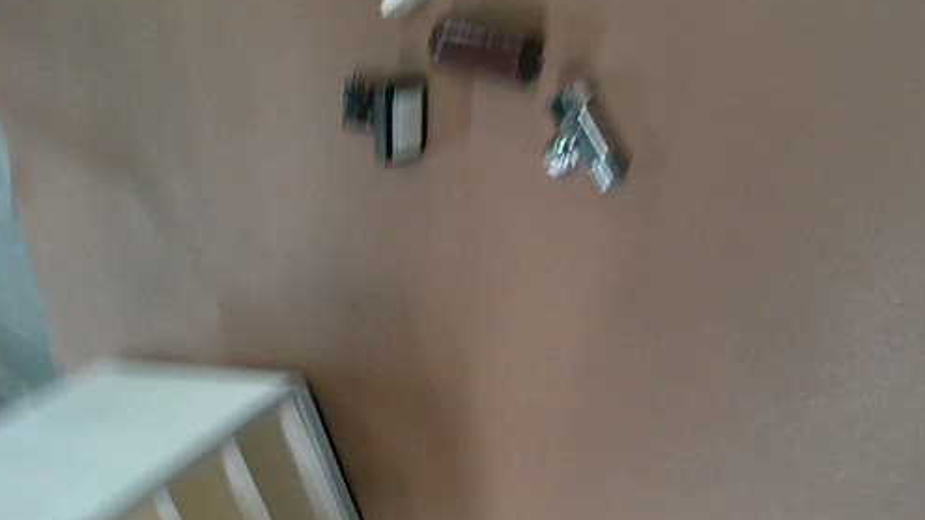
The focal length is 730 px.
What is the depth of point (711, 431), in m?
0.460
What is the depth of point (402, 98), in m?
0.449
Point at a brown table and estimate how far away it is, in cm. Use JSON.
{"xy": [796, 335], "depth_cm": 40.4}
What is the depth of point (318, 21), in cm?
48.3
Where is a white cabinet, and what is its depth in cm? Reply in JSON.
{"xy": [85, 470], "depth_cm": 57.4}
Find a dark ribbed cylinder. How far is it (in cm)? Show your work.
Location: (486, 47)
Opposite edges: (429, 38), (543, 61)
Apparent span = √((543 − 429)² + (61 − 38)²) = 116 px
Physical span ≈ 6.7 cm
Depth = focal length × physical span ÷ apparent span = 730 × 6.7 ÷ 116 = 42.2 cm
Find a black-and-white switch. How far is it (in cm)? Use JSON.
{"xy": [387, 115], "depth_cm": 44.8}
